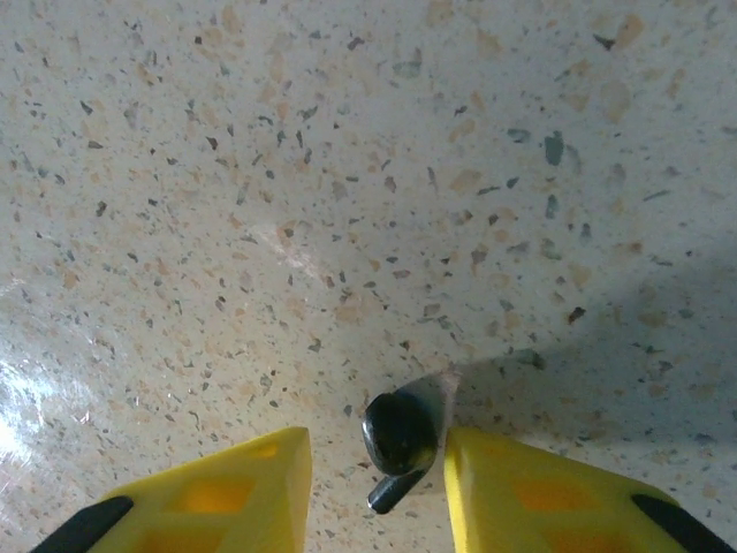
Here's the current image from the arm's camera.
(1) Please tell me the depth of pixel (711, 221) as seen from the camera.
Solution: Approximately 3 inches.
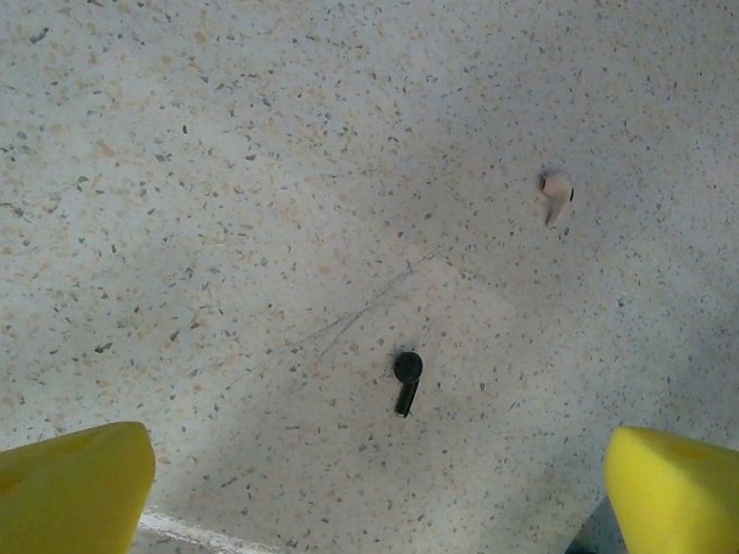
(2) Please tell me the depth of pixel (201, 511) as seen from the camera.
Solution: Approximately 8 inches.
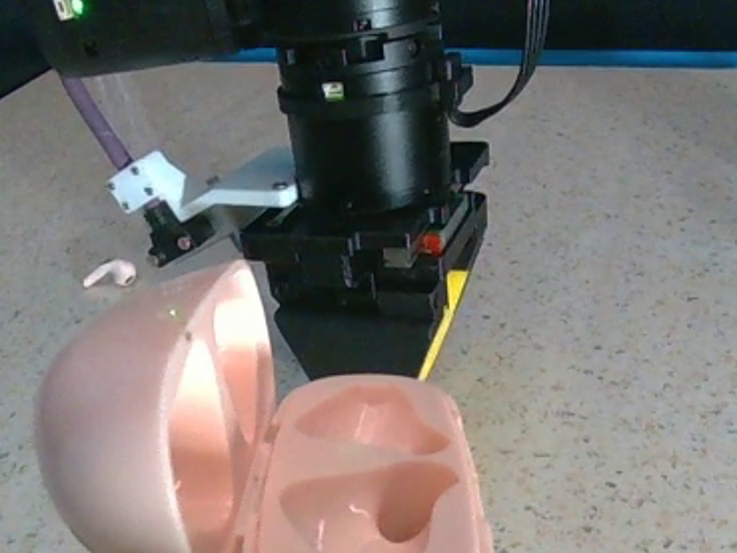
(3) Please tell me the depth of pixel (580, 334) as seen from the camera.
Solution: Approximately 15 inches.
